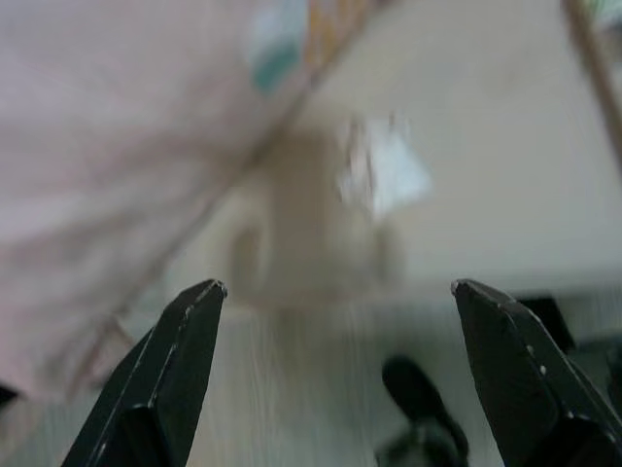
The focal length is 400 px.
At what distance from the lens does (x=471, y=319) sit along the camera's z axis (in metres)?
0.101

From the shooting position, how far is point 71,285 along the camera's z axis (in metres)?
0.175

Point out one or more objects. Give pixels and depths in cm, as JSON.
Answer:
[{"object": "scrap", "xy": [381, 170], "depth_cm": 23.5}]

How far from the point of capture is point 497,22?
226mm

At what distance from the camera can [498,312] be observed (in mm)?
88

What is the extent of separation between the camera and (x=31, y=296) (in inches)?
6.80

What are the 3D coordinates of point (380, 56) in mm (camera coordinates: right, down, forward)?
(39, -105, 237)

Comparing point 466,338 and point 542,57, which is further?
point 542,57

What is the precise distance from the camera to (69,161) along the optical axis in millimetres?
145

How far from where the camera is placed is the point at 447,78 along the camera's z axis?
9.06 inches

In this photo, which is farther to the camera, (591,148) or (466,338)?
(591,148)

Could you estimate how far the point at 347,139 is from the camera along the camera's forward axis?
0.239 meters

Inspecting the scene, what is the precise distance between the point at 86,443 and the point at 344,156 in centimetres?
20.2

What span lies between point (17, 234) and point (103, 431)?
0.423ft

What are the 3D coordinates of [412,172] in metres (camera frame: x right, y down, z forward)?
(0.057, -0.035, 0.232)

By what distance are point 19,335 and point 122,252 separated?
6.5 cm

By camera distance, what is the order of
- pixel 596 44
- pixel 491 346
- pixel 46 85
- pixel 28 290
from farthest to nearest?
pixel 596 44
pixel 28 290
pixel 46 85
pixel 491 346

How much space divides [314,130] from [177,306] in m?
0.178
